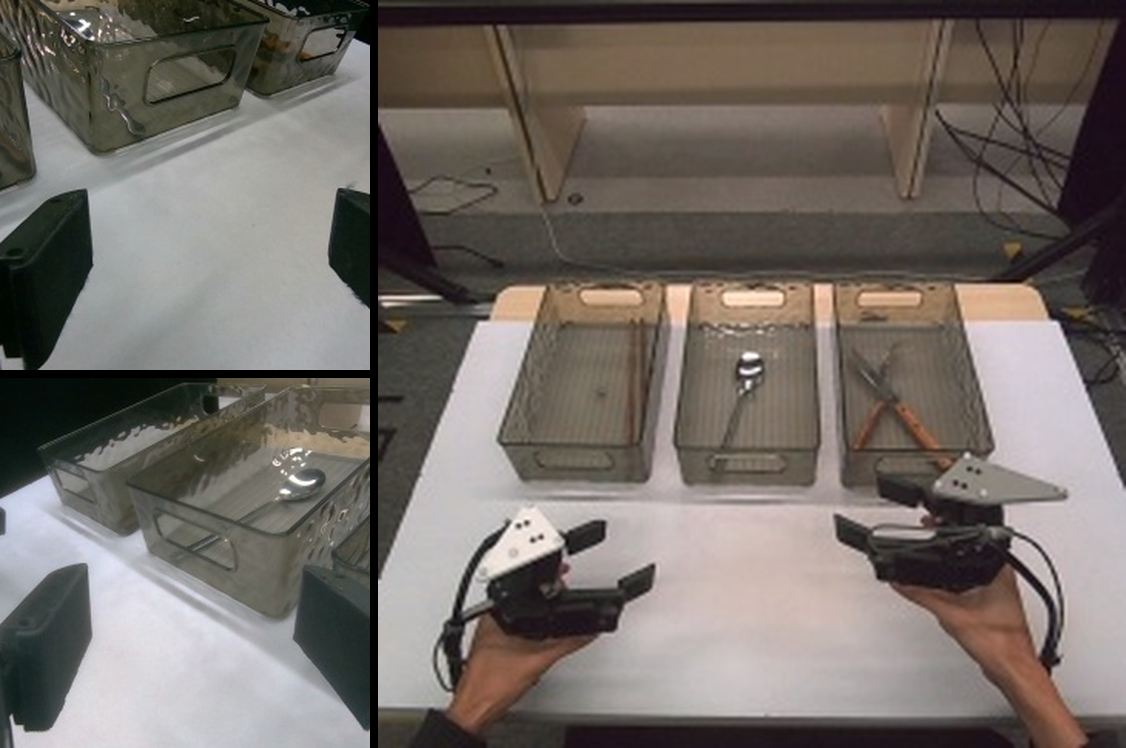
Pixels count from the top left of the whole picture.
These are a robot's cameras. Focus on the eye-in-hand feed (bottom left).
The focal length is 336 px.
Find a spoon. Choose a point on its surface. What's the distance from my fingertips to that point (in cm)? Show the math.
Where the fingertips would meet: at (189, 582), depth ≈ 11.2 cm
Spoon: at (290, 486), depth ≈ 33.7 cm
Forward = object depth - fingertip depth = 33.7 - 11.2 = 22.5 cm
Right of the fingertips ≈ 12.0 cm
Down from the fingertips ≈ -8.4 cm
Total distance = sqrt(forward^2 + right^2 + down^2) = sqrt(22.5^2 + 12.0^2 + (-8.4)^2) = 26.8 cm
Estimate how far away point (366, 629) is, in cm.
7.2
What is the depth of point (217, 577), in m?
0.257
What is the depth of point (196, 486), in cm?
34.4
